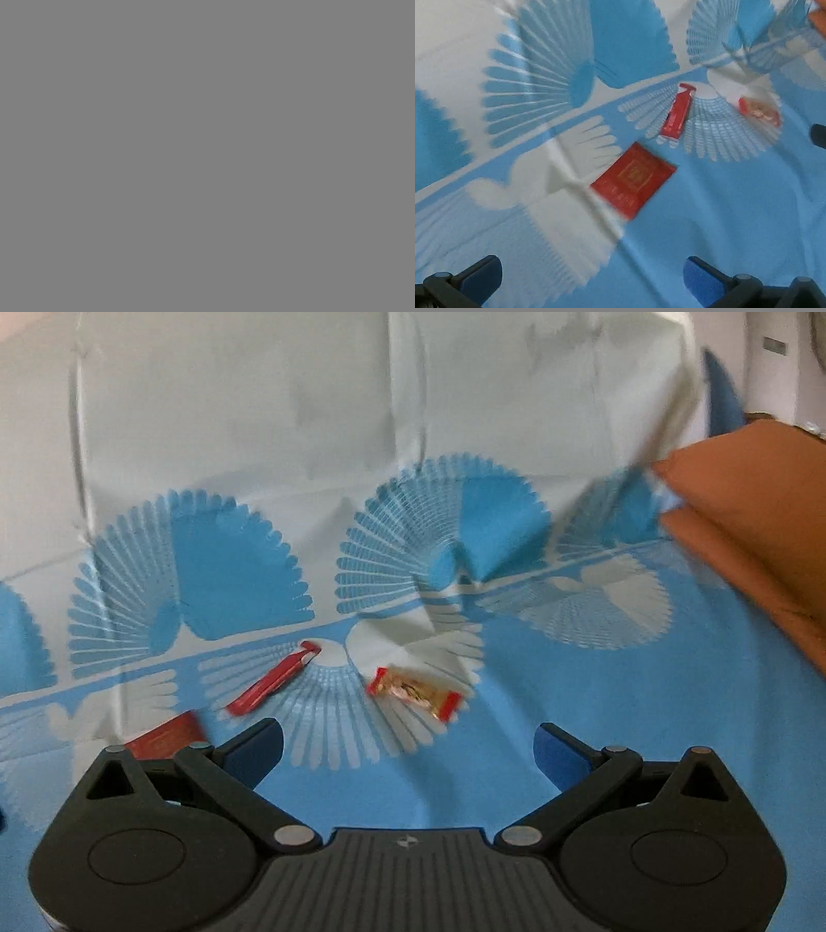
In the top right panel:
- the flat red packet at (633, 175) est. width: 5.5 cm
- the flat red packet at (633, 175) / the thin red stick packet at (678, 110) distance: 11.5 cm
